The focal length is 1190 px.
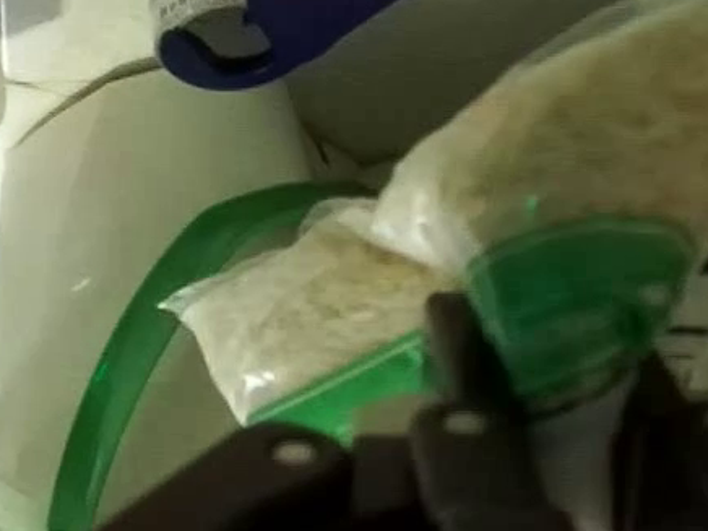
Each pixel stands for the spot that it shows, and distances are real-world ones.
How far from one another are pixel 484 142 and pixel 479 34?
369mm

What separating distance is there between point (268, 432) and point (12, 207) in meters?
0.390

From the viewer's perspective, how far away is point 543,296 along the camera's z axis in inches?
5.49

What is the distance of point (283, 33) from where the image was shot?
1.243 feet

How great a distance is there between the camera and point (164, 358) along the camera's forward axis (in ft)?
1.259

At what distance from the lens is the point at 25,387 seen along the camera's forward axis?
0.433 m

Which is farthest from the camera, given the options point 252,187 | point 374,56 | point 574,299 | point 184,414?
point 374,56

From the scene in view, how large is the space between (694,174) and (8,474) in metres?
0.334

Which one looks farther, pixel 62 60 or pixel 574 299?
pixel 62 60

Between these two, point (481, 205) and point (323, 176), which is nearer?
point (481, 205)

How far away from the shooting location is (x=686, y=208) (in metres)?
0.138

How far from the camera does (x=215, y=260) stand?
0.394 meters

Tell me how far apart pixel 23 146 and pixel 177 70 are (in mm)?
132

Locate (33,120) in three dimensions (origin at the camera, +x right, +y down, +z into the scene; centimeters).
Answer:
(-13.5, -6.1, 49.5)

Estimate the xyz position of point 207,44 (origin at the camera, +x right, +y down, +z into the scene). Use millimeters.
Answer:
(-49, -74, 394)

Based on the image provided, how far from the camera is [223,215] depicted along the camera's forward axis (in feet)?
1.343

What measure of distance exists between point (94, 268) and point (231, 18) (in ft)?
0.364

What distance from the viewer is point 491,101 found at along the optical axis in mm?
157

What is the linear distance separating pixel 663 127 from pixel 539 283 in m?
0.024

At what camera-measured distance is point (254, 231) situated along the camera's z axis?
0.404m

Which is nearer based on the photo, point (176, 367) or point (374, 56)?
point (176, 367)

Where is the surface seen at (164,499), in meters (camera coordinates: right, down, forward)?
(-0.018, 0.022, 0.112)

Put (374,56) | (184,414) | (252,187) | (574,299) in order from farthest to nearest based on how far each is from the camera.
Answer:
1. (374,56)
2. (252,187)
3. (184,414)
4. (574,299)
